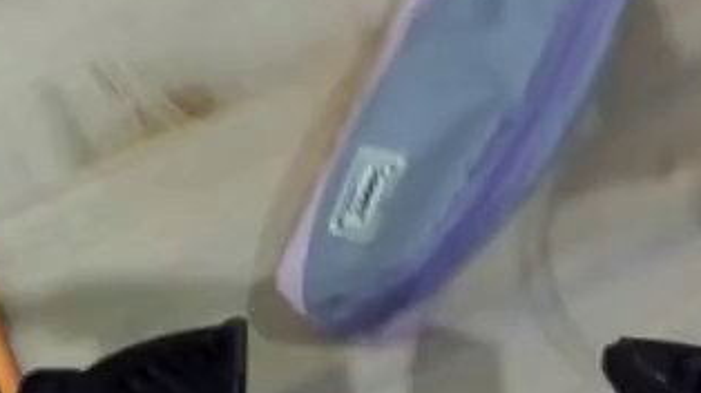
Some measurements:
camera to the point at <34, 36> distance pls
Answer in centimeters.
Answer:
38.0 cm
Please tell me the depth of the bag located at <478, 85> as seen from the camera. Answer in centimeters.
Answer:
34.4 cm
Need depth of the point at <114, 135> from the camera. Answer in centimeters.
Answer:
38.0 cm
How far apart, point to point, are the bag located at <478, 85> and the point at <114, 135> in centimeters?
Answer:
16.7 cm
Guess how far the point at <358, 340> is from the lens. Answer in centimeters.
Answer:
39.0 cm
